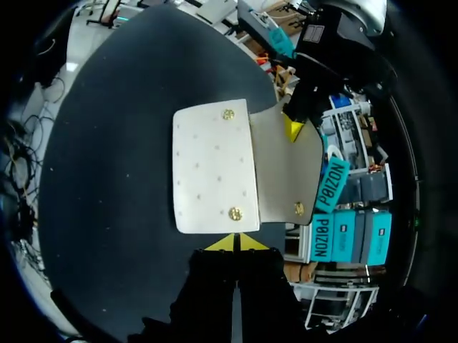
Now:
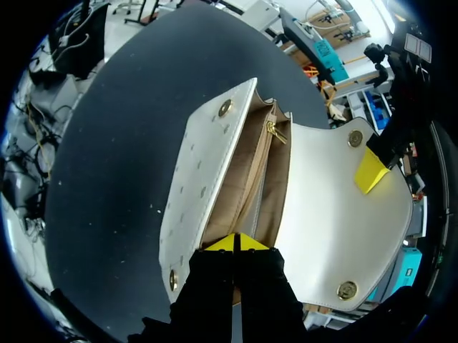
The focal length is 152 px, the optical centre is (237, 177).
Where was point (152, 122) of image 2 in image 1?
[124, 110]
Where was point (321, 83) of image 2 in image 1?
[276, 68]
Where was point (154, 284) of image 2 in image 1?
[137, 247]
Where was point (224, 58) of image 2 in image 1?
[179, 55]
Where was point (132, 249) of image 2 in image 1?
[116, 214]
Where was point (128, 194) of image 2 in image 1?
[110, 167]
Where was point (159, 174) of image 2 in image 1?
[132, 149]
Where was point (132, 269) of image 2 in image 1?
[117, 235]
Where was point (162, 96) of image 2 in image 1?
[131, 90]
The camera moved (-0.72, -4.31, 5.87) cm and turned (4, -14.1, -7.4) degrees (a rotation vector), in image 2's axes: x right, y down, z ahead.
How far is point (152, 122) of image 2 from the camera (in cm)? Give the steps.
Match in image 1: (124, 110)
Lens distortion: too large to triangulate
Depth by eye ≈ 17.1 cm
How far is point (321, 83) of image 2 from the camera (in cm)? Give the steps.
Match in image 1: (276, 68)
Lens distortion: too large to triangulate
Depth by eye ≈ 243.2 cm
